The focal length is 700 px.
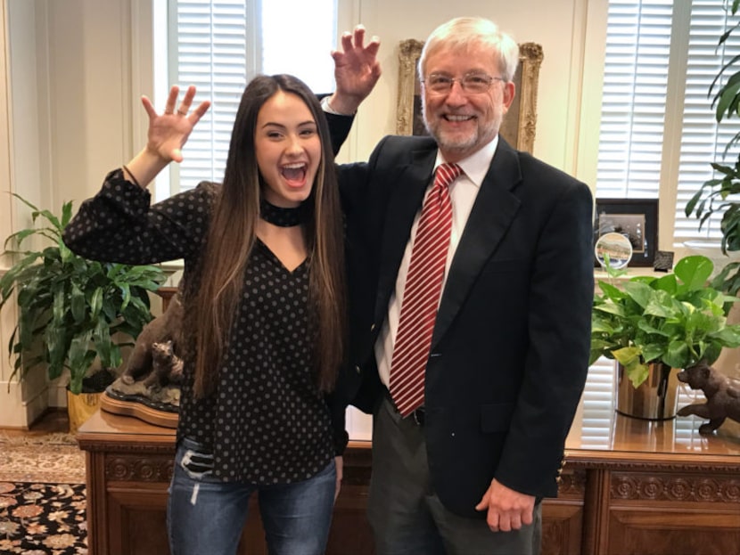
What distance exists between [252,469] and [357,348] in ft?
1.03

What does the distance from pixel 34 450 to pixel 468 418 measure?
2843 millimetres

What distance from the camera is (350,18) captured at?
3.80 m

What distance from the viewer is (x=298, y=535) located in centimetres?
139

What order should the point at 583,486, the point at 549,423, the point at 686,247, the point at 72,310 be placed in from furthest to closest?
the point at 686,247, the point at 72,310, the point at 583,486, the point at 549,423

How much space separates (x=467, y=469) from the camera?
4.35ft

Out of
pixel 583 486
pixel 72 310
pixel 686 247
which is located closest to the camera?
pixel 583 486

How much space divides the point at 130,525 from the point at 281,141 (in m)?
1.08

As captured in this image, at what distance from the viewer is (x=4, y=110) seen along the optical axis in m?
3.46

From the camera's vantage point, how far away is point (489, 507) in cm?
132

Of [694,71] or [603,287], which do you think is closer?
[603,287]

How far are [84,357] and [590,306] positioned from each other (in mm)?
2805

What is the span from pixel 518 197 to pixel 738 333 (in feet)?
2.90

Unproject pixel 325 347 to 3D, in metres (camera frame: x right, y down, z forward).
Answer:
(-0.09, 0.14, 1.35)

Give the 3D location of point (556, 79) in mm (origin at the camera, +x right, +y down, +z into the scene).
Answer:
(1031, -1092, 3838)

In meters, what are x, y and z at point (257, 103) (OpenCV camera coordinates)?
(-0.22, -0.33, 1.34)

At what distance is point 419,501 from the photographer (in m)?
1.40

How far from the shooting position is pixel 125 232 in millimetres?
1306

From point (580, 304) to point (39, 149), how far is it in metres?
3.42

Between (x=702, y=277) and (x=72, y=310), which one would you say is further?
(x=72, y=310)

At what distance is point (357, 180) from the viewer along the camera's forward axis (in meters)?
1.53

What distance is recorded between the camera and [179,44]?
399cm

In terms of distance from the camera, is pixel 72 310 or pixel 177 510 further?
pixel 72 310
